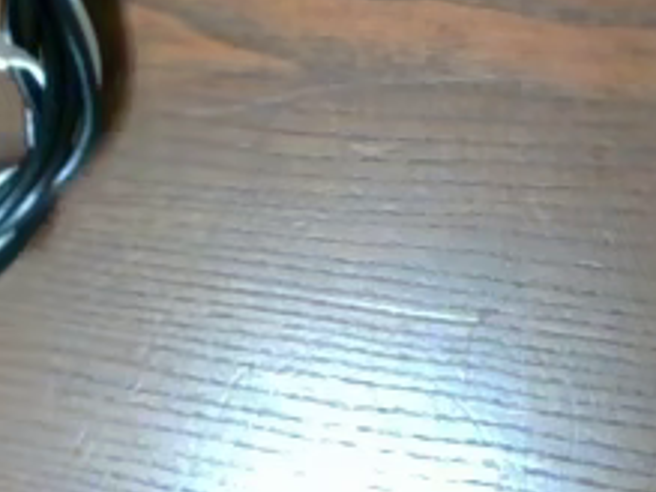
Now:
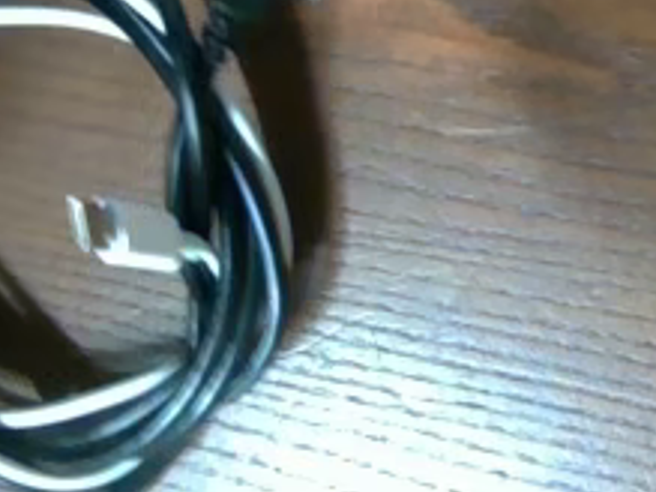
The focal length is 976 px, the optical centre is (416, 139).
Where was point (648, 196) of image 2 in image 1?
[333, 153]
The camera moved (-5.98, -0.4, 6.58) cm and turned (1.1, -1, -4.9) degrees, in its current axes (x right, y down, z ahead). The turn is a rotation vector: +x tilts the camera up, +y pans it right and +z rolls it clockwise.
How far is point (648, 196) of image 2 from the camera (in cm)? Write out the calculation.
In image 1: (333, 153)
Lens distortion: small
Corrected for the turn = (333, 153) rotated by (-1.1, 1, 4.9) degrees = (348, 165)
Shift in x = 348 - 648 = -300 px
Pixels from centre = 348 - 416 = -68 px
Depth = (focal length * move right - pixels from centre * move ahead) / shift = (976 * (-5.98) - (-68) * 6.58) / (-300) = (-5836.48 - (-447.44)) / (-300) = -5389.04 / (-300) = 18.0 cm
